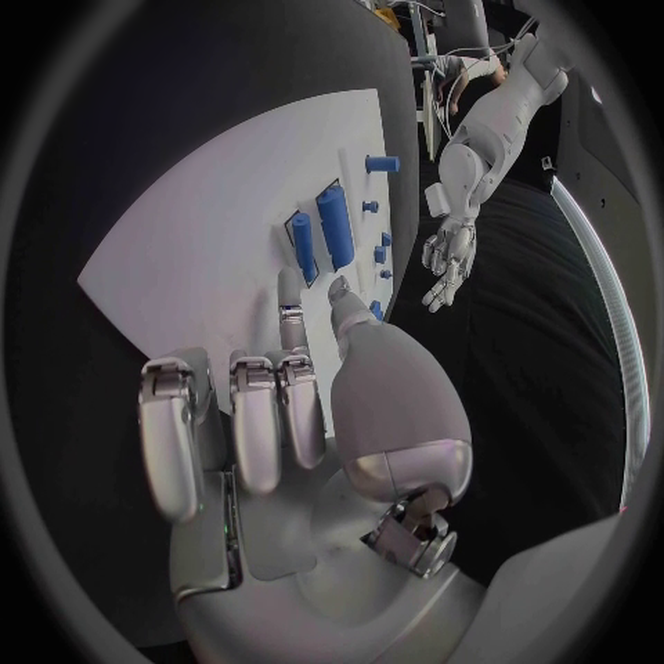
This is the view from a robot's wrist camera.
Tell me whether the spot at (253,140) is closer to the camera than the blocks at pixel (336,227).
yes

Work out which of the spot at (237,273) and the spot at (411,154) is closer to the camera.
the spot at (237,273)

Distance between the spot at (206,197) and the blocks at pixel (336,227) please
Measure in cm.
10.6 cm

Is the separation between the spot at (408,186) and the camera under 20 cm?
no

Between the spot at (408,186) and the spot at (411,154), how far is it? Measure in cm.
8.7 cm

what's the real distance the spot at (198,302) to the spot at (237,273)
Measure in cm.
3.1 cm

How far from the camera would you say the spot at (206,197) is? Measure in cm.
8.7 cm

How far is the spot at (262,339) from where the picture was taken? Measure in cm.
15.1 cm

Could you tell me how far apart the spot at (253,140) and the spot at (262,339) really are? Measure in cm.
12.4 cm

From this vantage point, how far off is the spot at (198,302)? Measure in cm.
9.9 cm

